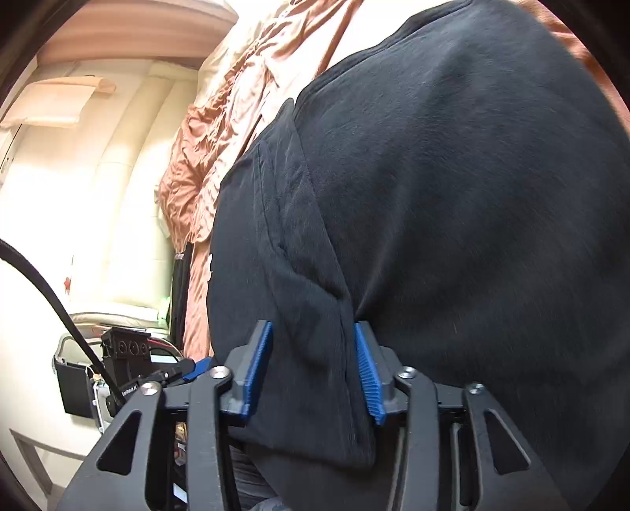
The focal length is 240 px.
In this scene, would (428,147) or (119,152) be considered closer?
(428,147)

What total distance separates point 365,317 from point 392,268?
3.2 centimetres

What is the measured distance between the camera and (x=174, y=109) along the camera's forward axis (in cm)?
123.8

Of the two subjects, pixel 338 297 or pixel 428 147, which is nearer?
pixel 428 147

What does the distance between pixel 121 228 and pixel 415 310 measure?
1.460 meters

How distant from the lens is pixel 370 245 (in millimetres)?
146

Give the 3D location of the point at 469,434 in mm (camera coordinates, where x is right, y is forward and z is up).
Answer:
(48, 52, -52)

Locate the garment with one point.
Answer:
(453,197)

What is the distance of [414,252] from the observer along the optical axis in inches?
4.88

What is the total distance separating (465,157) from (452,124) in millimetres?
23

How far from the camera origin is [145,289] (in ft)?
3.570

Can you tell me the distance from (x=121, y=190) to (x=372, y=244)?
1.511 m

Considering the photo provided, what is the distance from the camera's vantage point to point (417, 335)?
0.119 m

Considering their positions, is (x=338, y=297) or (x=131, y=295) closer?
(x=338, y=297)

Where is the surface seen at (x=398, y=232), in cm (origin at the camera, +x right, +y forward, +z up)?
(4.6, 13.1, 1.8)

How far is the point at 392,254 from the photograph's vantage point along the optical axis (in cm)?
13.2

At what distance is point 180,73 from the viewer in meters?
1.202

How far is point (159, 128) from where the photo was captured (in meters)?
1.187
